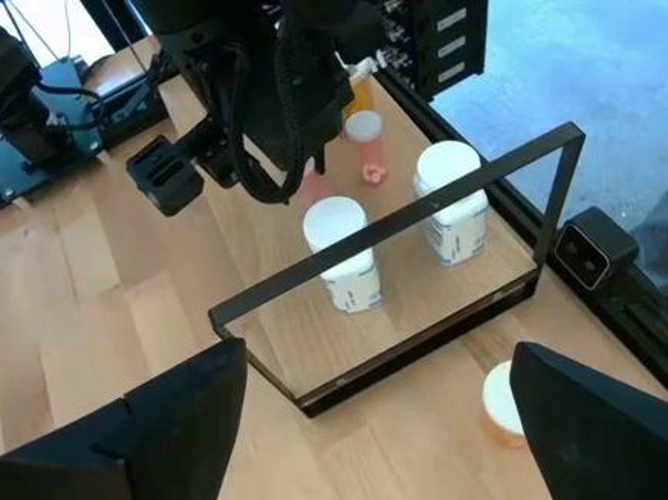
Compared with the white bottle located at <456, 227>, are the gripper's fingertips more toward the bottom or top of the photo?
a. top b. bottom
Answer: b
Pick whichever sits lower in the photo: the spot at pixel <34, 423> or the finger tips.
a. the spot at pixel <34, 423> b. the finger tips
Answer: a
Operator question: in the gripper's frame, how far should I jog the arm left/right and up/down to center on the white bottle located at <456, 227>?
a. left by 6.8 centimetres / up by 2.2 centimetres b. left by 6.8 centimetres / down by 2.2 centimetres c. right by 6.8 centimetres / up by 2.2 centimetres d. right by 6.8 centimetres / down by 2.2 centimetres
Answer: d
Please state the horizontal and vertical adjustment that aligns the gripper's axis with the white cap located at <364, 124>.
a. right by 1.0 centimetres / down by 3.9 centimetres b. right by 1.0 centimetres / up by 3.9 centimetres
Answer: b
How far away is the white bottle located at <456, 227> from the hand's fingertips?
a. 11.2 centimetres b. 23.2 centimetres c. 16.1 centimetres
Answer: b
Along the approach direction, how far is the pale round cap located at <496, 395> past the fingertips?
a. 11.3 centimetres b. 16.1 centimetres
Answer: b
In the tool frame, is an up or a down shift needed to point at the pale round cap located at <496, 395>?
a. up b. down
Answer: b
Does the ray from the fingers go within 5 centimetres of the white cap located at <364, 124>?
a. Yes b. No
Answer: a
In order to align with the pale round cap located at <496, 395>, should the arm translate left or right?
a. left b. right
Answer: b
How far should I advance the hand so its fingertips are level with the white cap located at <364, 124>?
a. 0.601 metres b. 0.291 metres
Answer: b
